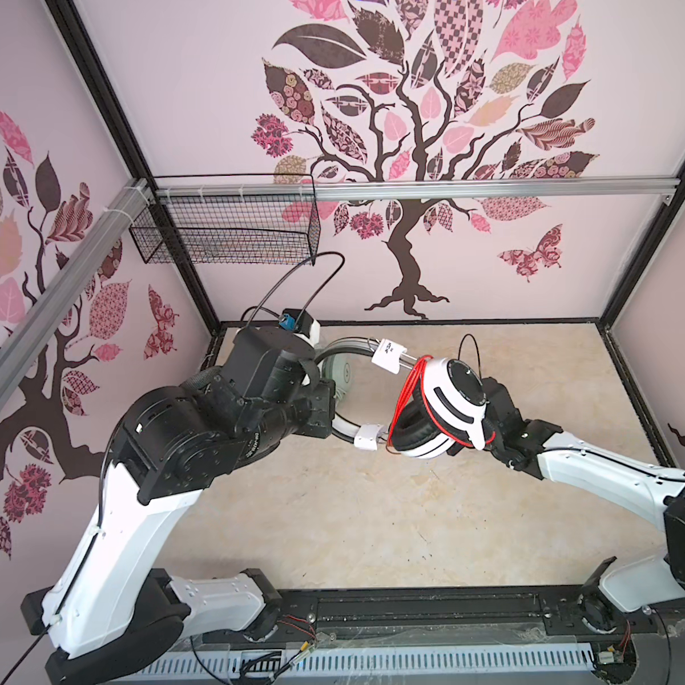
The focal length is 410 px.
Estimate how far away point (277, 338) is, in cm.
38.3
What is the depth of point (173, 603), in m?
0.458
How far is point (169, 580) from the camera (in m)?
0.496
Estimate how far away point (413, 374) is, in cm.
48.3
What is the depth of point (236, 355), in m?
0.364
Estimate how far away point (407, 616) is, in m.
0.770
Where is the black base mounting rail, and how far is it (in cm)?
(354, 617), 76.9 cm
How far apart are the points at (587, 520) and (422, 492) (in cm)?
34.6
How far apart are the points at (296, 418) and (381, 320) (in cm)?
83.5
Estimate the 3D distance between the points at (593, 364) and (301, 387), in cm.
93.0
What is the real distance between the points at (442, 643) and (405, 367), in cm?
56.0
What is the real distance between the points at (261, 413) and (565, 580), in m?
0.727
